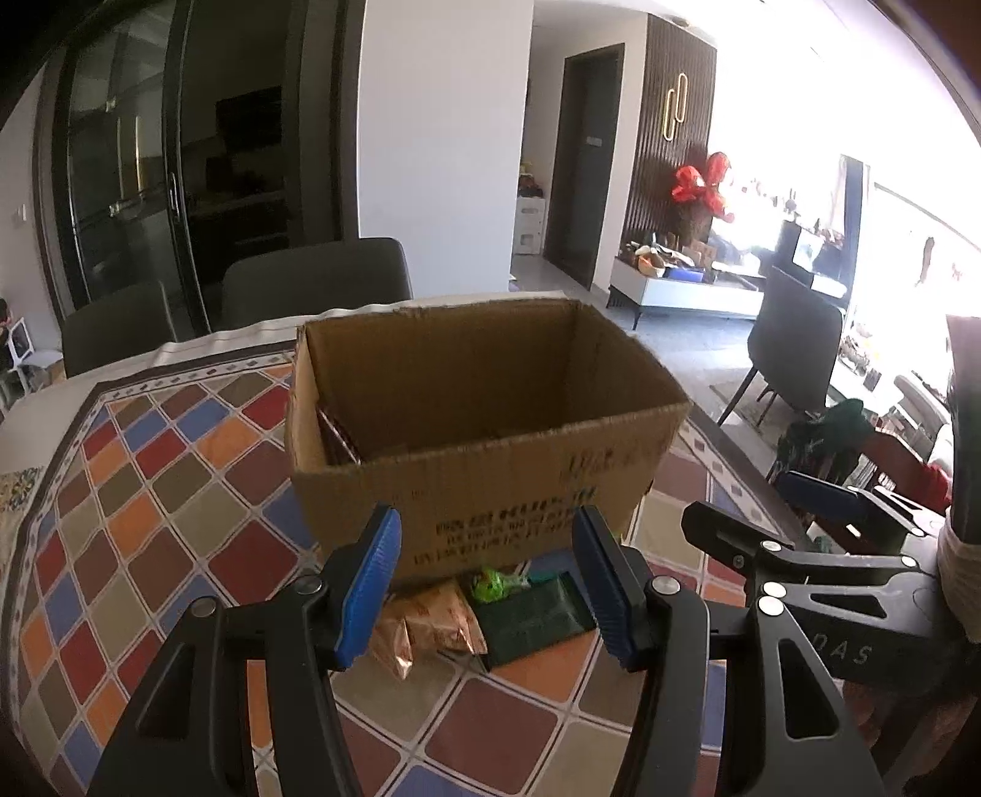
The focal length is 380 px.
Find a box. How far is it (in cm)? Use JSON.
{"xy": [488, 419], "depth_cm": 36.1}
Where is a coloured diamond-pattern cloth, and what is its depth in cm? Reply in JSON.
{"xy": [168, 504], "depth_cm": 27.8}
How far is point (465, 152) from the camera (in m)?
1.103
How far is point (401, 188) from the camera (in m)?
1.125
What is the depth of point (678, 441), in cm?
40.4
